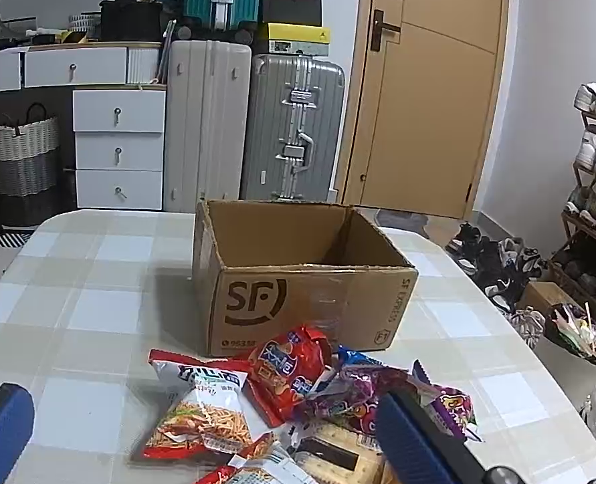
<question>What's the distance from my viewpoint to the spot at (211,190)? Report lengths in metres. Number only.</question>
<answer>1.56</answer>
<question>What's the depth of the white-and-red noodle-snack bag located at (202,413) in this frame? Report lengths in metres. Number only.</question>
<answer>0.28</answer>
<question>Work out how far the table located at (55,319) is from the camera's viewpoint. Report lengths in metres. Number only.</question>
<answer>0.38</answer>
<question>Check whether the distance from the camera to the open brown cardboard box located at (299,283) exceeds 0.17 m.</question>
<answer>Yes.</answer>
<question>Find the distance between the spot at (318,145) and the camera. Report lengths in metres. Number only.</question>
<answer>1.56</answer>
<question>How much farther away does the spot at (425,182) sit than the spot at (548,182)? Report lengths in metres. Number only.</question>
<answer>0.42</answer>
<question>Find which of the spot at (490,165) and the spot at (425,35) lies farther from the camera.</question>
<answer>spot at (490,165)</answer>
